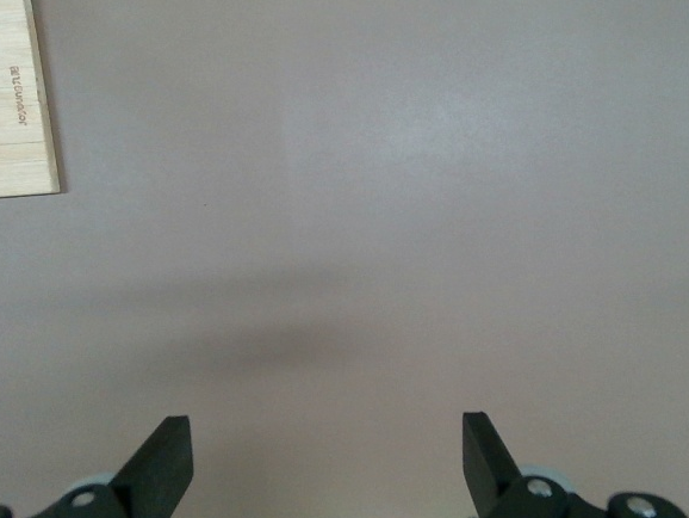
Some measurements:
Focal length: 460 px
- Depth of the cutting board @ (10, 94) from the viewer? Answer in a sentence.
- It's roughly 22.3in from the lens.
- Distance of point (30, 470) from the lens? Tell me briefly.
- Depth: 26.2in.
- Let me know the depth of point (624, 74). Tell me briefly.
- Around 21.7in.
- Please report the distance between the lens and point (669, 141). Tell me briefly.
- 22.1in from the camera.
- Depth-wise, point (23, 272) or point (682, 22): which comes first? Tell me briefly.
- Point (682, 22), it seems.
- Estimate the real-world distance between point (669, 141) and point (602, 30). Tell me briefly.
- roughly 6.4in
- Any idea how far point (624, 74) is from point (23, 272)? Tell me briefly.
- Best guess: 32.0in.
